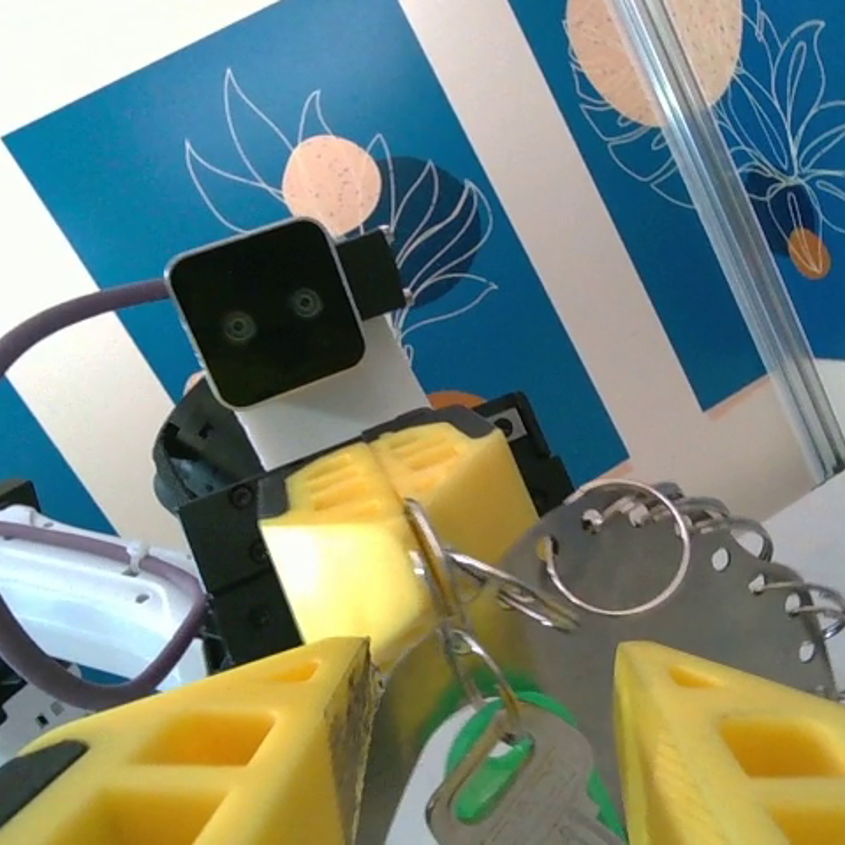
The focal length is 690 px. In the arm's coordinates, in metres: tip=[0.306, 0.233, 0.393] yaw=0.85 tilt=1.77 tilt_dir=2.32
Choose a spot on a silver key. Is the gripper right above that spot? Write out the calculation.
Silver key: at (560, 752)
Spot straight below the gripper: (576, 811)
Gap right in the picture ≈ 0.000 m
Gap up in the picture ≈ 0.006 m
Picture right, in the arm's axes = (cos(yaw), sin(yaw)) = (cos(0.85), sin(0.85)) = (0.660, 0.751)
Picture up, in the arm's axes = (-sin(yaw), cos(yaw)) = (-0.751, 0.660)
Move = gap right × picture right + gap up × picture up = 0.000 × (0.660, 0.751) + 0.006 × (-0.751, 0.660) = (-0.005, 0.004) m
New position = tip + move = (0.306, 0.233) + (-0.005, 0.004) = (0.301, 0.237) m
Distance to move = √((-0.005)² + 0.004²) = 0.006 m
Lined up (within 0.02 m)? 0.006 < 0.02, so yes
